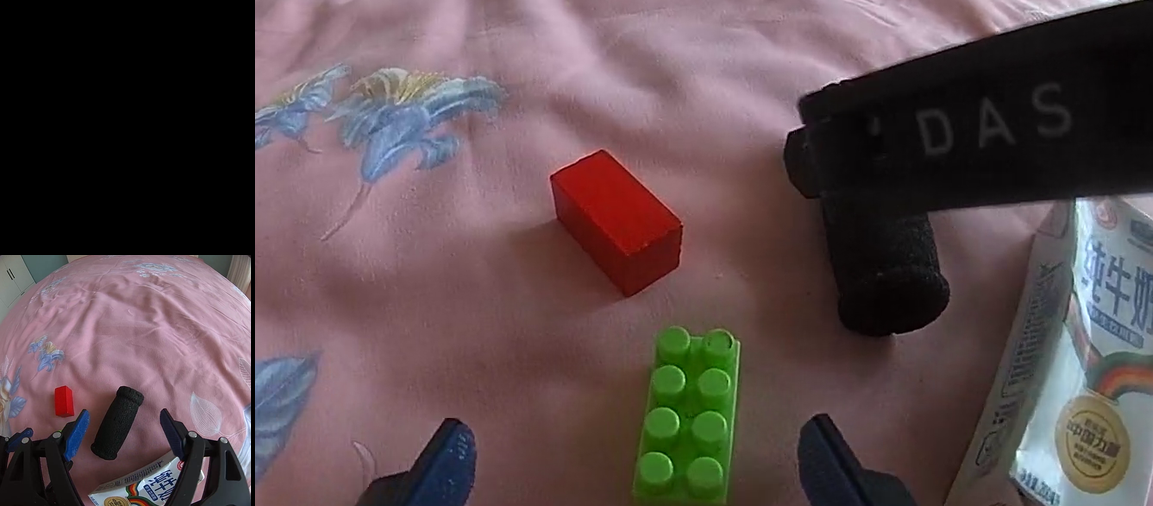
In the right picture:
Prompt: What's the straight distance from the red block seen at column 617, row 223 over to the milk carton seen at column 1075, row 399?
Response: 135 mm

Prompt: What's the actual width across the red block seen at column 617, row 223?
Response: 26 mm

Prompt: depth of the green toy brick seen at column 686, row 424
Response: 120 mm

Prompt: Roughly how long would you say the red block seen at column 617, row 223 is?
Response: 45 mm

